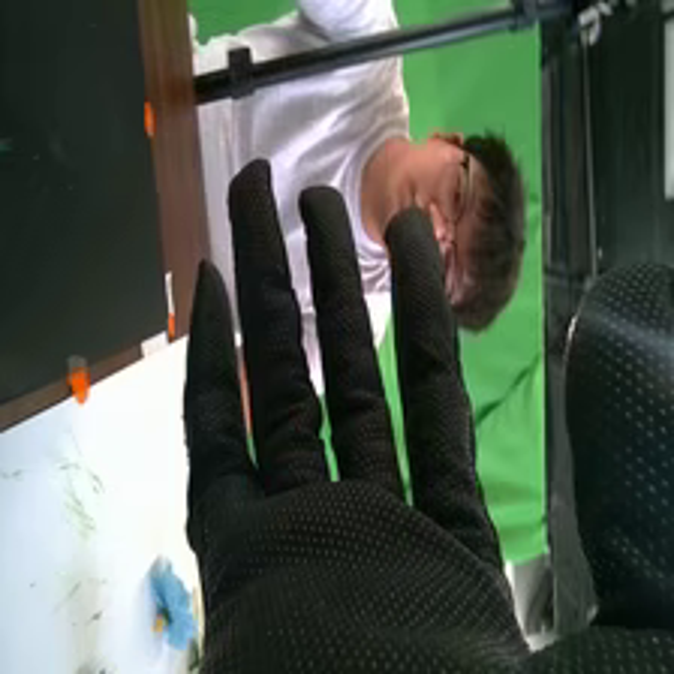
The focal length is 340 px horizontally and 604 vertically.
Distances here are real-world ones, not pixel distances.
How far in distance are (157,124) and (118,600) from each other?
254 millimetres

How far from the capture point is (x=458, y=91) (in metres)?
1.434

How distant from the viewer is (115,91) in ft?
0.930

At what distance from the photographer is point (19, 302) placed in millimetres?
186

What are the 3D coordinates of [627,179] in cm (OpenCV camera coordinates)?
(197.2, -60.1, 231.4)

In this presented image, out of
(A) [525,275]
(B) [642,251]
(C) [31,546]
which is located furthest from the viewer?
(B) [642,251]

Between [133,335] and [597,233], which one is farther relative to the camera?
[597,233]

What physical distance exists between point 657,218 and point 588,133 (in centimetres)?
54.4

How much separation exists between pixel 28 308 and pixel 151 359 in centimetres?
11.6

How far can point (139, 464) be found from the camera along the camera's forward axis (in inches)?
10.95

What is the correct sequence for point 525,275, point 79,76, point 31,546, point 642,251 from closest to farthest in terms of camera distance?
point 31,546
point 79,76
point 525,275
point 642,251

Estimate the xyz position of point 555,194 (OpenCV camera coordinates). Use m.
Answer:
(1.718, -0.633, 2.698)

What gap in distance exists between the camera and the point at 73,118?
235 millimetres

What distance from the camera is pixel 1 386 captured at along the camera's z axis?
0.572ft

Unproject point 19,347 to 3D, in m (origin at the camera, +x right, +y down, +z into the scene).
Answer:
(-0.176, 0.004, 0.185)

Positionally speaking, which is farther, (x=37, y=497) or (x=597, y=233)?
(x=597, y=233)

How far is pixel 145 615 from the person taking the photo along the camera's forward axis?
27.1 centimetres

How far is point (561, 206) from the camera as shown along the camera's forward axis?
2.662m

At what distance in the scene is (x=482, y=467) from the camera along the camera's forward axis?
1.577 m

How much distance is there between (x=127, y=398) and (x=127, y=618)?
3.65 inches

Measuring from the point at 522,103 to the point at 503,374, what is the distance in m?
0.673

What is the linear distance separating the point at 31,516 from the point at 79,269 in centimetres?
9.4
